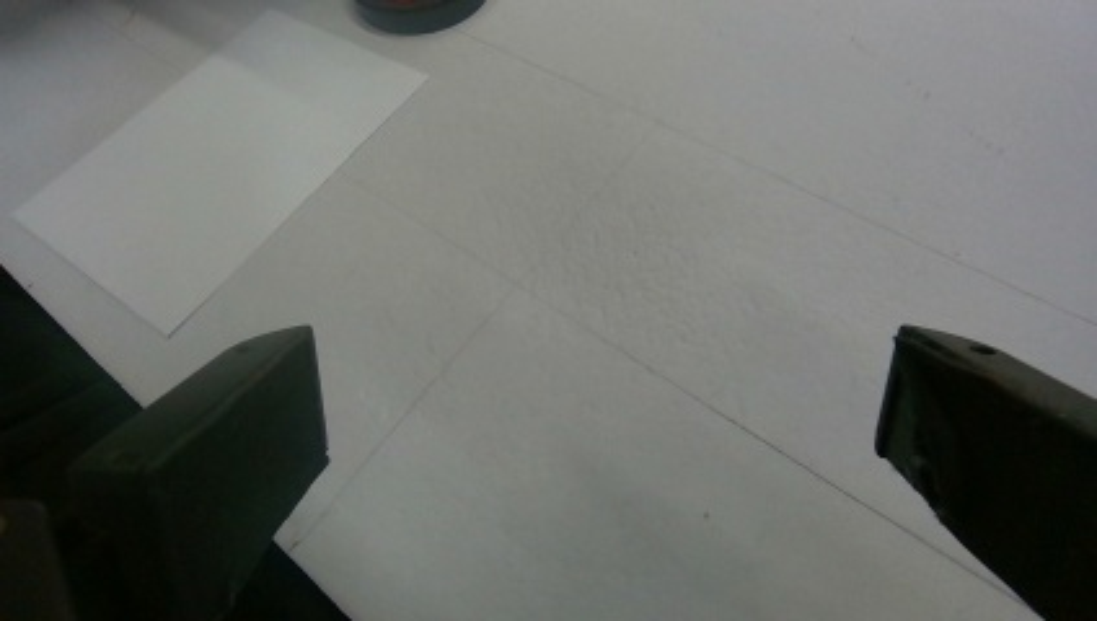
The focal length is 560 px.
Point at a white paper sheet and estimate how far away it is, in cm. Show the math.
Location: (169, 203)
Endpoints: (91, 275), (329, 37)
Size in the image = sqrt((329 - 91)^2 + (275 - 37)^2) = 337 px
Actual size ≈ 14.5 cm
Depth = focal length * actual size / size in the image = 560 * 14.5 / 337 = 24.1 cm
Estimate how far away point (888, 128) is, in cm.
21.7
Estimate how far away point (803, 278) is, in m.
0.190
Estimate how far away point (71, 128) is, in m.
0.250
